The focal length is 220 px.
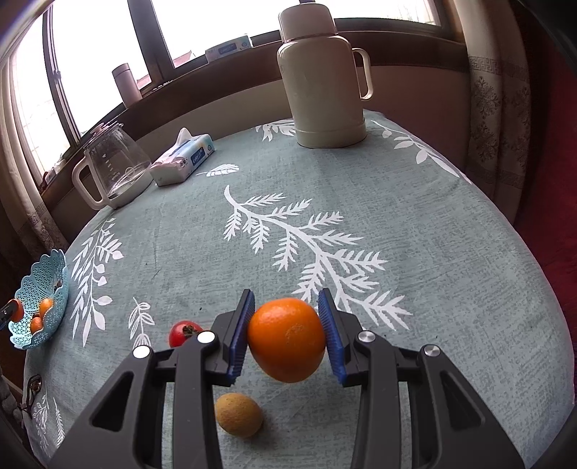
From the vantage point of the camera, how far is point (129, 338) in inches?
6.20

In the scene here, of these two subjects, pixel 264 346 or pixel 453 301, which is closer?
pixel 264 346

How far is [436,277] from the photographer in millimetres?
131

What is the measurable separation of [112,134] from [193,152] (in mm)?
221

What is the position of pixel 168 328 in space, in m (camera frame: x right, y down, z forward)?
(-0.102, 0.078, 0.160)

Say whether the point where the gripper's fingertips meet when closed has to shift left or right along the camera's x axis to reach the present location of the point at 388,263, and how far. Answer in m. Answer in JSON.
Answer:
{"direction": "right", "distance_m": 0.075}

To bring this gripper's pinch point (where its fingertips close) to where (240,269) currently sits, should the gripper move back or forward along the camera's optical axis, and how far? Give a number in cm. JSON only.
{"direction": "forward", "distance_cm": 5.8}

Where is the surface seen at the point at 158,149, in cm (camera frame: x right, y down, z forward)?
(-39.8, -27.6, 56.9)

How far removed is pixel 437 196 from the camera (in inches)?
7.18

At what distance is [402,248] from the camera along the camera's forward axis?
15.8 cm

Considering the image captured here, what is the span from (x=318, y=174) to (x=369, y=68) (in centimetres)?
23.4

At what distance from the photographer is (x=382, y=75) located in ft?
1.514

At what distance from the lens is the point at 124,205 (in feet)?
1.384

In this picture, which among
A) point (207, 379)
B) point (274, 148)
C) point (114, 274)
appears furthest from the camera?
point (274, 148)

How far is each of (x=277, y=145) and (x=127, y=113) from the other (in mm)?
542

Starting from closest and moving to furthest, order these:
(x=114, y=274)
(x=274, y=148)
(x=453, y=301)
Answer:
1. (x=453, y=301)
2. (x=114, y=274)
3. (x=274, y=148)

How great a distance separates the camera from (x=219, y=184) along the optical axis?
307 millimetres

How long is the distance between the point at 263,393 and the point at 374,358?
0.084 meters

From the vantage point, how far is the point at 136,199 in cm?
40.1

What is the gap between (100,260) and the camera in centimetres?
27.3

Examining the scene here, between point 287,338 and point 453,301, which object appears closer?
point 287,338

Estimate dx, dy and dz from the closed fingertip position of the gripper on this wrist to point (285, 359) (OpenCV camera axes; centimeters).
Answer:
(-0.2, 1.4, -4.7)

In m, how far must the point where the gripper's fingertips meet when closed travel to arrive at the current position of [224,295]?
0.068

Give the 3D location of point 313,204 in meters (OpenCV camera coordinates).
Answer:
(0.028, -0.034, 0.222)

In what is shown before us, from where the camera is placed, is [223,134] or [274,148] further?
[223,134]

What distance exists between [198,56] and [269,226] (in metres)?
0.711

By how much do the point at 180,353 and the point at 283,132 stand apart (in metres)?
0.440
